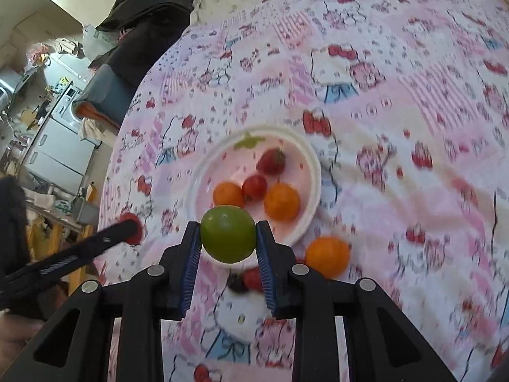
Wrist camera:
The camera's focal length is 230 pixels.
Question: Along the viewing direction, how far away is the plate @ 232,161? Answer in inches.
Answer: 13.5

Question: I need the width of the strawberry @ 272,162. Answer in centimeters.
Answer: 3.3

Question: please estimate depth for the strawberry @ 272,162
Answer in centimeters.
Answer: 27.9

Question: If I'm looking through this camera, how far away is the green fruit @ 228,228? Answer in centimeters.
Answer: 11.3

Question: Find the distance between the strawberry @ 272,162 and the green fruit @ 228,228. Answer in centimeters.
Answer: 17.9

